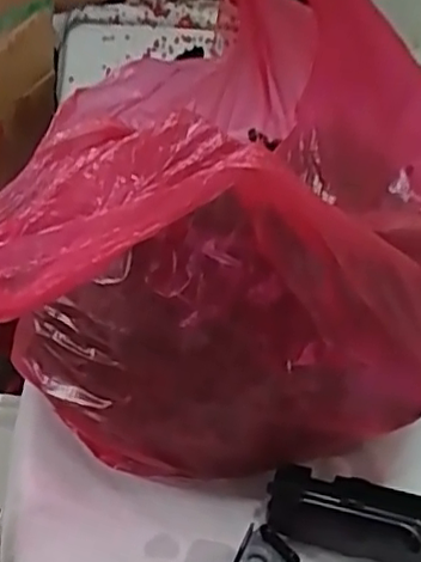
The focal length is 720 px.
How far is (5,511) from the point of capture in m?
0.436

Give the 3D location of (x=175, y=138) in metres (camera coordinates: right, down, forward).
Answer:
(-0.020, -0.076, 0.405)

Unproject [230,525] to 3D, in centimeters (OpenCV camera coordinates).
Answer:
(1.4, 16.1, 46.5)

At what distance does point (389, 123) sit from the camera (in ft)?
1.915

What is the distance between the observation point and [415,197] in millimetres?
534

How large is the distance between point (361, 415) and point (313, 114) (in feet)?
0.885

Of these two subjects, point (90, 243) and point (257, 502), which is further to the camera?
point (257, 502)

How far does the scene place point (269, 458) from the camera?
1.573ft

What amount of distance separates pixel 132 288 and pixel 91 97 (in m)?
0.172

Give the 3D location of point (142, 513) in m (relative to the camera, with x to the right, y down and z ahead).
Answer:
(-0.044, 0.154, 0.463)

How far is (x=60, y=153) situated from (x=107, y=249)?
0.446ft

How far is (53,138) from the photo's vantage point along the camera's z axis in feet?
1.575

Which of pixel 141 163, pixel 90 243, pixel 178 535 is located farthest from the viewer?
pixel 178 535

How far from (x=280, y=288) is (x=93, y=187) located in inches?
5.10

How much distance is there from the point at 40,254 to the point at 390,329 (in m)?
0.220

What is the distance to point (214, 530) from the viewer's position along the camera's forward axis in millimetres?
458

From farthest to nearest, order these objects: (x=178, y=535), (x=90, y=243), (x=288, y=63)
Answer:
(x=288, y=63)
(x=178, y=535)
(x=90, y=243)

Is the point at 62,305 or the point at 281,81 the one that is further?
the point at 281,81

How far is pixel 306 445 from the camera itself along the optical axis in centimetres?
47.7

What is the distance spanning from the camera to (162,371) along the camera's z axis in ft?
1.445

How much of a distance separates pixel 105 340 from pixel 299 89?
27.7 cm

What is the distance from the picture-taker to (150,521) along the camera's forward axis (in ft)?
1.500
